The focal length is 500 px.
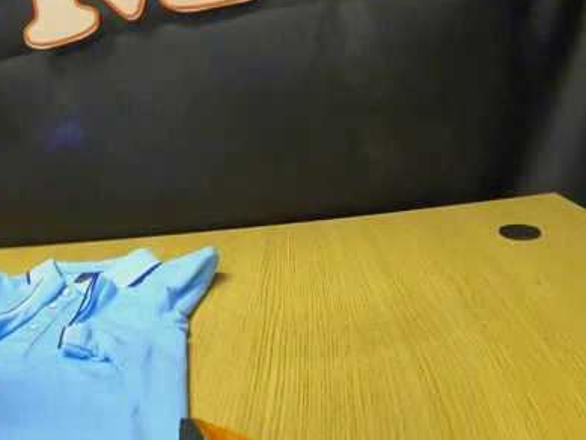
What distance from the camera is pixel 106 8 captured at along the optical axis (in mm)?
602

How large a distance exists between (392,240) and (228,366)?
1.042 ft

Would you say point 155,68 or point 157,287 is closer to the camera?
point 157,287

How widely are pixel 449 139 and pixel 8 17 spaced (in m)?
0.690

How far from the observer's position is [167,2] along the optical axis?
0.610 m

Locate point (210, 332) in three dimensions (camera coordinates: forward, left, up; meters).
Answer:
(0.402, 0.067, -0.108)

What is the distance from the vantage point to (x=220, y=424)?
279 millimetres

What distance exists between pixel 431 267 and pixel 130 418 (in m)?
0.350

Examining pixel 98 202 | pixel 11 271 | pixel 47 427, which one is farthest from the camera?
pixel 98 202

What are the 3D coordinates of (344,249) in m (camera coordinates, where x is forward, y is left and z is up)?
(0.579, -0.063, -0.038)

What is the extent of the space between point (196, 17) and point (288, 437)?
0.593 m

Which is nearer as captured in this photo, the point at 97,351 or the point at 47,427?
the point at 47,427

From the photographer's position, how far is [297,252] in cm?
58.7

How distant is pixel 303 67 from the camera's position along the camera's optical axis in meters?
0.651

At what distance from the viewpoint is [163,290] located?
447 mm

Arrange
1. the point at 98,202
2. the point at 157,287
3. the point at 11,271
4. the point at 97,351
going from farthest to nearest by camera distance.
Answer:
the point at 98,202, the point at 11,271, the point at 157,287, the point at 97,351

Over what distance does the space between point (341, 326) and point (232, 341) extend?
93 millimetres

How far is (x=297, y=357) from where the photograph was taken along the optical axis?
0.358 metres

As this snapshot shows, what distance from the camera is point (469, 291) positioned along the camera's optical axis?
44.3 cm

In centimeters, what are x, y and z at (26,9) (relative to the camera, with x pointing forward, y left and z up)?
(58.1, 36.0, 36.8)

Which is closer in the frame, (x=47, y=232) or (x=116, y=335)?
(x=116, y=335)

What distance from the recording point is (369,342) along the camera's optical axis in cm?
37.2

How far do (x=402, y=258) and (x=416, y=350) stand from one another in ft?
0.623
